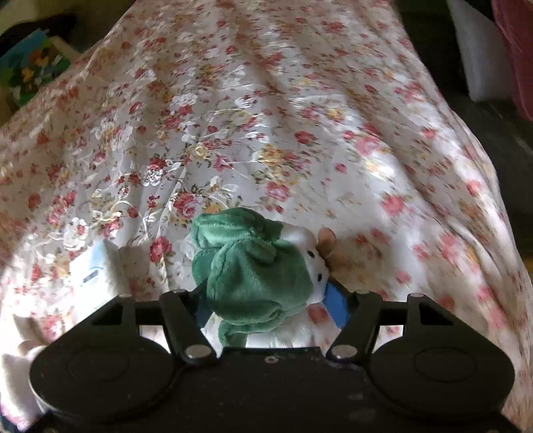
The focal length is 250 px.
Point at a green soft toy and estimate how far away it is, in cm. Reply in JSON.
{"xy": [263, 268], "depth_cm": 10.6}
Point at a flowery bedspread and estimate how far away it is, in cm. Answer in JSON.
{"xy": [306, 113], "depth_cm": 30.1}
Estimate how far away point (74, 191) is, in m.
0.24
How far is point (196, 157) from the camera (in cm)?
25.9
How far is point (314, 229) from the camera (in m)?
0.21
